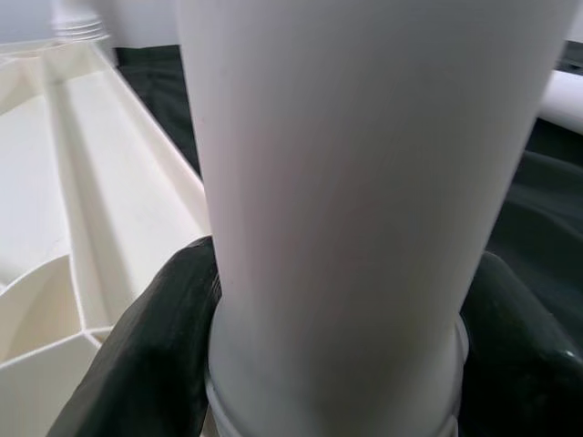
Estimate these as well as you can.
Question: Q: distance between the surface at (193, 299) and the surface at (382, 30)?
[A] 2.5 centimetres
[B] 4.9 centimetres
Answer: [B]

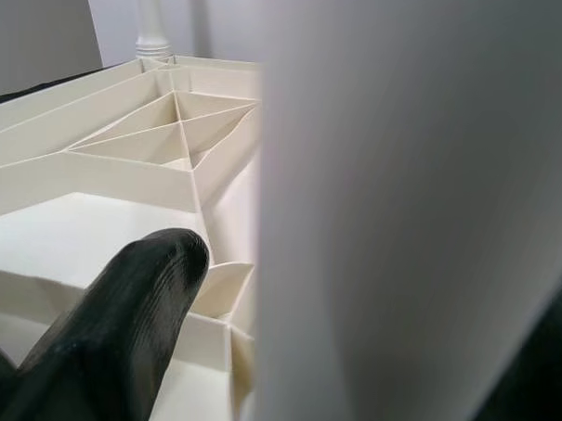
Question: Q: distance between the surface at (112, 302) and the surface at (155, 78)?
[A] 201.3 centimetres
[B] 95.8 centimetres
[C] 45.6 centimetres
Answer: [C]

